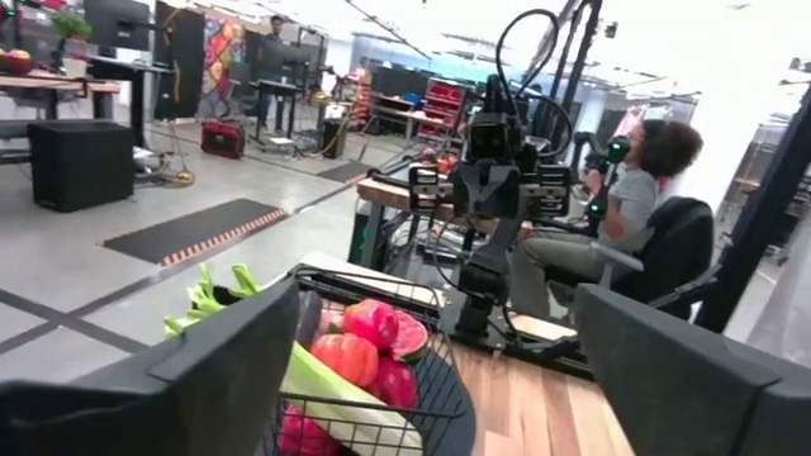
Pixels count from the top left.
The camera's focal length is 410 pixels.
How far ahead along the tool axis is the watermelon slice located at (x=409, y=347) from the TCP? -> Around 13.9 inches to go.
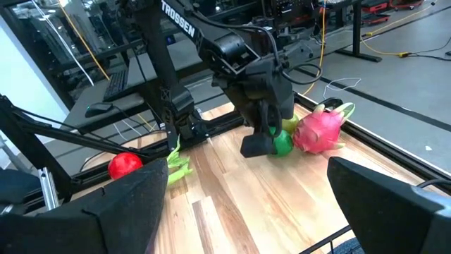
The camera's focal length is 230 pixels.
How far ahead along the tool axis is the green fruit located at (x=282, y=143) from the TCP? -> Around 15.1 inches to go.
